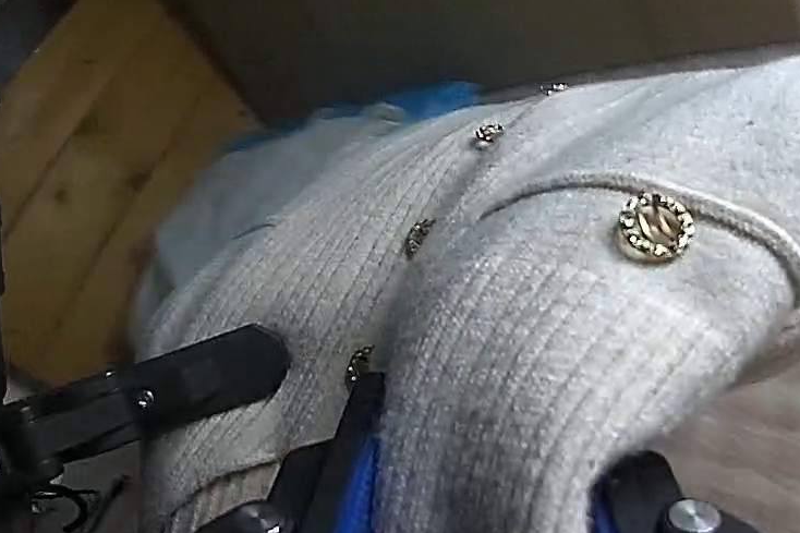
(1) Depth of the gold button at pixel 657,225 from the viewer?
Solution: 0.111 m
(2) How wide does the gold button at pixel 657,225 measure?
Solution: 0.013 m
